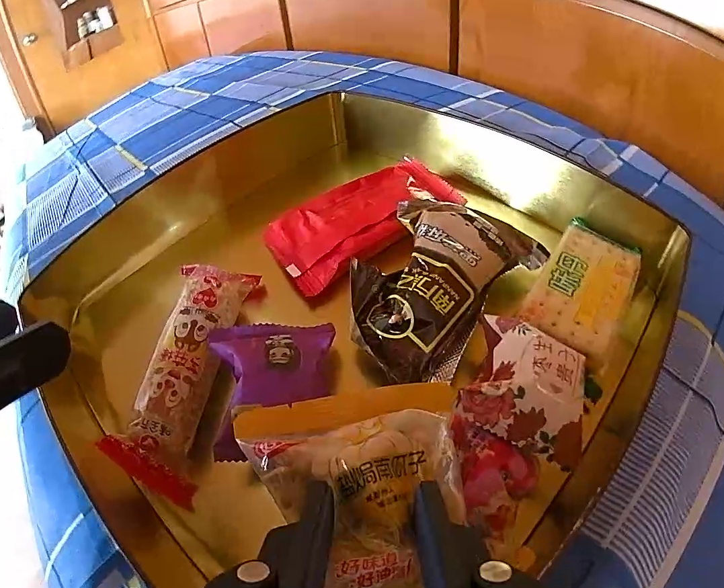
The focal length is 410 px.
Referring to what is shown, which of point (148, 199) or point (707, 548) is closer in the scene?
point (707, 548)

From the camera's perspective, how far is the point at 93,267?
9.02 inches

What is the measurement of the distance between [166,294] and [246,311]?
0.062m

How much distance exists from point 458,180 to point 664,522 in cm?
24.7

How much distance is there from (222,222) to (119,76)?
2.534 metres

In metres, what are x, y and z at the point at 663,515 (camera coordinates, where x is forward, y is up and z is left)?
(0.126, -0.088, -0.134)

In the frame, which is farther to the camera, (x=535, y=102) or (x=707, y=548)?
(x=535, y=102)

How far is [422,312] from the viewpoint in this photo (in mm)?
175

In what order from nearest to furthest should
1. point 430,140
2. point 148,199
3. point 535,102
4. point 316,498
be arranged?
point 316,498 → point 148,199 → point 430,140 → point 535,102

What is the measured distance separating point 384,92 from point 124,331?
1.236ft

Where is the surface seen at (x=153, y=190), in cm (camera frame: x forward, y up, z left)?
(24.1, 7.3, 13.4)

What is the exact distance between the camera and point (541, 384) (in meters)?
0.135

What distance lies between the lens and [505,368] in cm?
14.4

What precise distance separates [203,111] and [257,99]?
78mm

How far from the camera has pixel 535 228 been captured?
251 mm

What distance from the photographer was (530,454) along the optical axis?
0.125 m

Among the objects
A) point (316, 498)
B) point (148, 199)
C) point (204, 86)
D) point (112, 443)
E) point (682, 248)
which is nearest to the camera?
point (316, 498)

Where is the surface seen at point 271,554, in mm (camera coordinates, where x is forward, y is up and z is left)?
(74, -55, 20)

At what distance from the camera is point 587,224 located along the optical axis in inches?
8.97

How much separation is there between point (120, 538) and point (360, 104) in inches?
12.25

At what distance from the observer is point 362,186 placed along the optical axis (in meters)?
0.252

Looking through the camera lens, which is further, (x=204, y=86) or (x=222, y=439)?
(x=204, y=86)

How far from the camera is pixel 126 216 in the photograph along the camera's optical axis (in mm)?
234
